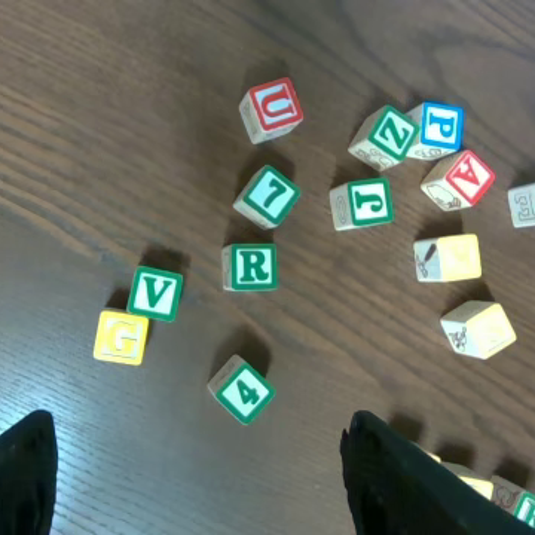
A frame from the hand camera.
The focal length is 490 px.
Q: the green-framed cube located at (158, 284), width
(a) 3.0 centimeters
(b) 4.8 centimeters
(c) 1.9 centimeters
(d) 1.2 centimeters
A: a
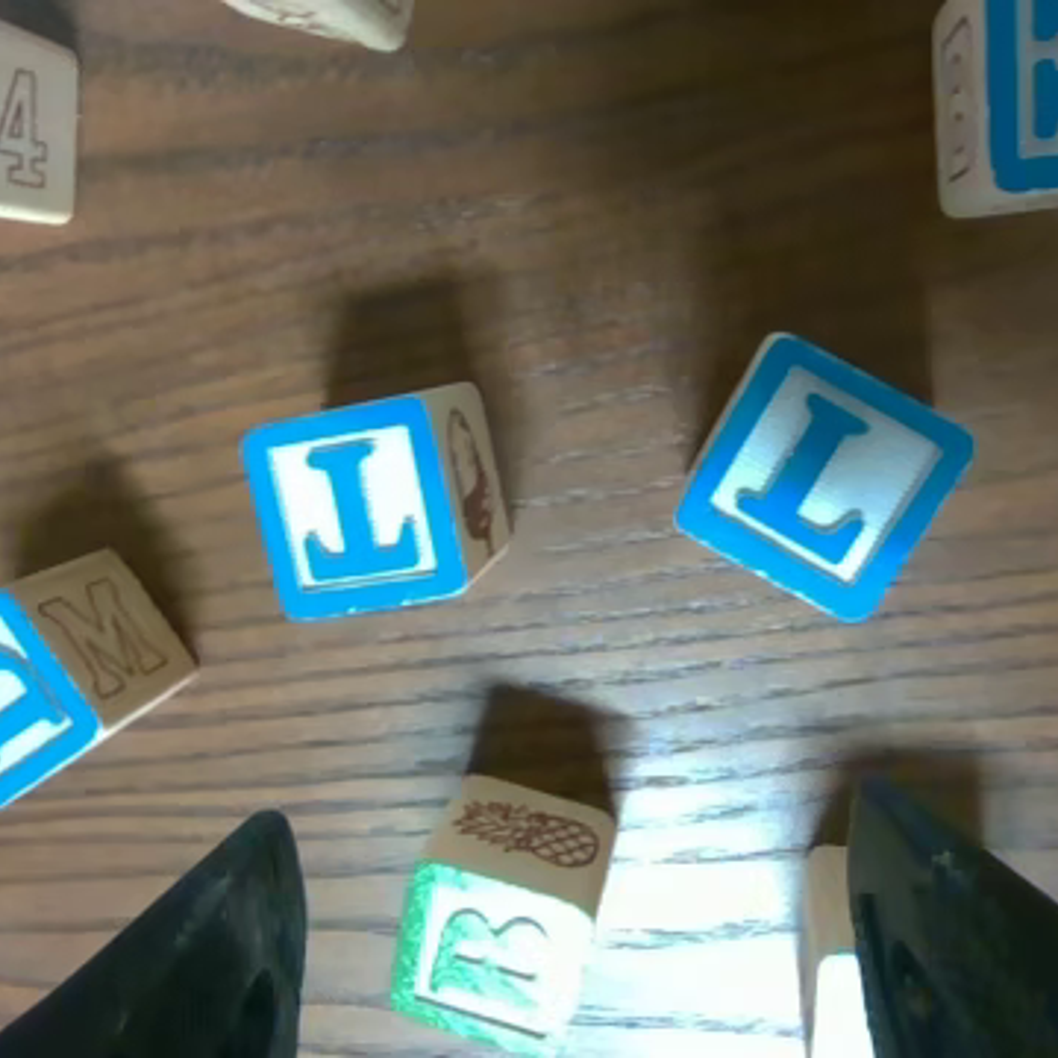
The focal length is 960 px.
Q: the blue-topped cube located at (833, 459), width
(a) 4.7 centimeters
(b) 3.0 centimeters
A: b
